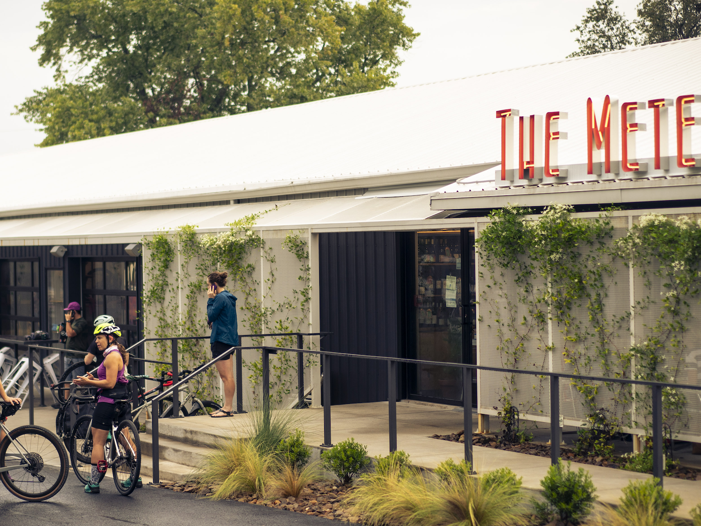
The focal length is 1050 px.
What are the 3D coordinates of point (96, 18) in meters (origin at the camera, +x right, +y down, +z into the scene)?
(-10.89, -10.50, 44.45)

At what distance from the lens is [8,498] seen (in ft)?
32.2

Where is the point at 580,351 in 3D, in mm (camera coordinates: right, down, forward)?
(2124, 816, 9886)

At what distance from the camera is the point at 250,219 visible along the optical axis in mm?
14149

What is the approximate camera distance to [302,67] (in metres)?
42.7

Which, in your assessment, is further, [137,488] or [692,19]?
[692,19]

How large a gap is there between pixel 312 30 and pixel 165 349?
28.5 m

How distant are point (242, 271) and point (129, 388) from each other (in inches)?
151

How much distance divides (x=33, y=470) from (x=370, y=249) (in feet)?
20.0

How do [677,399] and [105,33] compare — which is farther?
[105,33]

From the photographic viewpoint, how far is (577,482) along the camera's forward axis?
7.77 metres

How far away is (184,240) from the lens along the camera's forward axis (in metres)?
14.7

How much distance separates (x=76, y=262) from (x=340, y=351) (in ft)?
21.3

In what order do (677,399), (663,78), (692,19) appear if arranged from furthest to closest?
(692,19)
(663,78)
(677,399)

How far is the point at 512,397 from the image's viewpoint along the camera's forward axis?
10.4 metres

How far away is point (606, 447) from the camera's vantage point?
9.45 m

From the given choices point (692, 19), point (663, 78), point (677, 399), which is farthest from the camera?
point (692, 19)

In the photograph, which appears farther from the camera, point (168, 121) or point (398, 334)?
point (168, 121)

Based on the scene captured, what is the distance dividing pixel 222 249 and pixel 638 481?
7191 mm

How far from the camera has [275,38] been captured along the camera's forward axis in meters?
41.2

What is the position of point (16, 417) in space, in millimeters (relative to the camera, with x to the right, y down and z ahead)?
(-4909, 2273, 15074)

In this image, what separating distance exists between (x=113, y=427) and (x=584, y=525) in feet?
15.0

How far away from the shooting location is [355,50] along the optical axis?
141 feet
